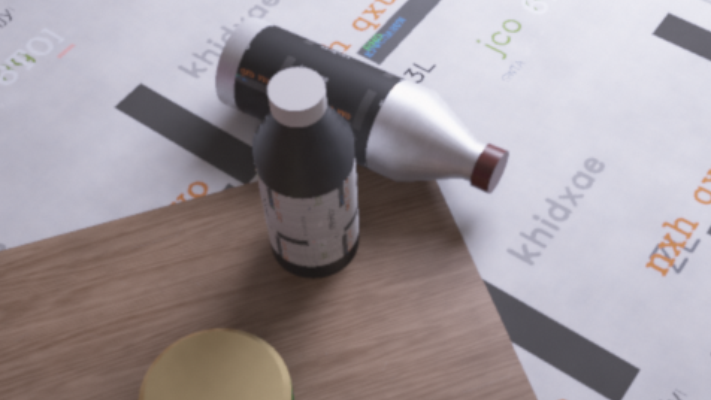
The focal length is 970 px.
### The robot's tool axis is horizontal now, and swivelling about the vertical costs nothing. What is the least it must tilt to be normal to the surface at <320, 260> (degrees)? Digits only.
0

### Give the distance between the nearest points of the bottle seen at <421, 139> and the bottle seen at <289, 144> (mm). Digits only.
25

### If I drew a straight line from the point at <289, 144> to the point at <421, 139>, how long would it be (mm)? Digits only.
115

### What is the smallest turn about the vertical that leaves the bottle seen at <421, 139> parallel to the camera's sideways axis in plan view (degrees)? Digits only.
31

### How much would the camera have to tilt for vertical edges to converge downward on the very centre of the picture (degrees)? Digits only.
36

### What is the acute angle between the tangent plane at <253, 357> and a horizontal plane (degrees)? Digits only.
0

